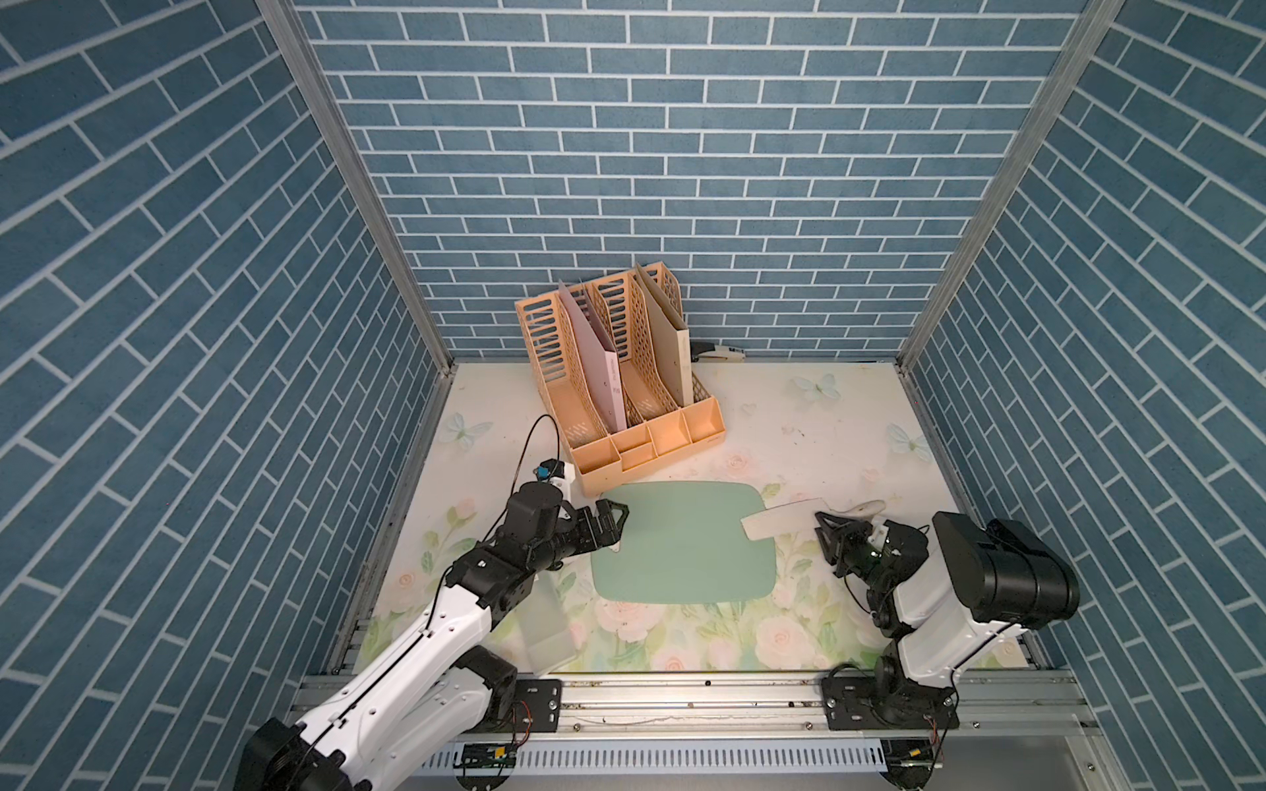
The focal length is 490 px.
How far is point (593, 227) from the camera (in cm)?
99.0
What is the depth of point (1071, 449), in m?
0.78
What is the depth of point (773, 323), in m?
1.19
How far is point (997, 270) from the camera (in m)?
0.95
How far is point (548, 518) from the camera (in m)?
0.62
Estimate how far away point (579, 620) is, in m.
0.83
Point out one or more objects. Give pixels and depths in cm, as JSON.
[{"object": "green cutting board", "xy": [678, 543], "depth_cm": 92.7}, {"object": "pink folder", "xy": [601, 361], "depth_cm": 83.4}, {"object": "peach plastic file organizer", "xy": [611, 354], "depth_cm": 82.4}, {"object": "aluminium front rail", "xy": [1065, 702], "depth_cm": 78.0}, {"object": "beige folder", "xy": [674, 334], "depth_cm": 86.8}]
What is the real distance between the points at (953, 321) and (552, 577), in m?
1.01
